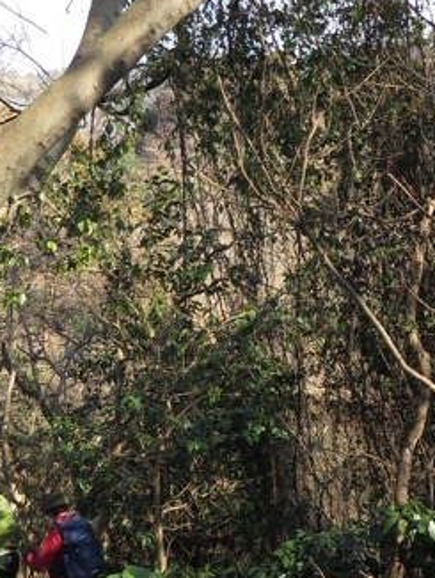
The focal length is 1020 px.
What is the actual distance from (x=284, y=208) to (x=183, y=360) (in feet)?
6.29

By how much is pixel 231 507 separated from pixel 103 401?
1.35 m

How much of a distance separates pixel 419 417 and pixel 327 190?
1778mm

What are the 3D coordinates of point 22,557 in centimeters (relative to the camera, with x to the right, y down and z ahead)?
(-127, 177, 714)

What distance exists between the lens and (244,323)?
25.3 ft

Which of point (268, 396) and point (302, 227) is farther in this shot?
point (268, 396)

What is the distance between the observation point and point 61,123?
4.20m

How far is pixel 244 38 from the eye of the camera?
8.07 meters

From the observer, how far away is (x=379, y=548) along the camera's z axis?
6.61 metres

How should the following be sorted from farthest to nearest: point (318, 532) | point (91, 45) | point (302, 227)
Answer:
point (318, 532), point (302, 227), point (91, 45)

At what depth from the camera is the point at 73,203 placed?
764 cm

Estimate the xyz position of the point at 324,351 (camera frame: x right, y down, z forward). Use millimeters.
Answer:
(811, 475, 7758)

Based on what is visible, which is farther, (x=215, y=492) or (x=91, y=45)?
(x=215, y=492)

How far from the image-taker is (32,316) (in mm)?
9227

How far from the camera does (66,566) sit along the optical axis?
6862 millimetres

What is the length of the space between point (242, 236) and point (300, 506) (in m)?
2.12

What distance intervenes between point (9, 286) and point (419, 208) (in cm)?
304

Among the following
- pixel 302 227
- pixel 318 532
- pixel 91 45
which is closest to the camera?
pixel 91 45

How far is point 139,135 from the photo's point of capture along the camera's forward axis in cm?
796

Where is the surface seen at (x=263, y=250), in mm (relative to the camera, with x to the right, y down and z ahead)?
(369, -304, 8102)

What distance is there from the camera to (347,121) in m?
7.48

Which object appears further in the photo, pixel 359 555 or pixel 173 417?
pixel 173 417

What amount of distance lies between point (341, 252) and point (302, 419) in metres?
1.47
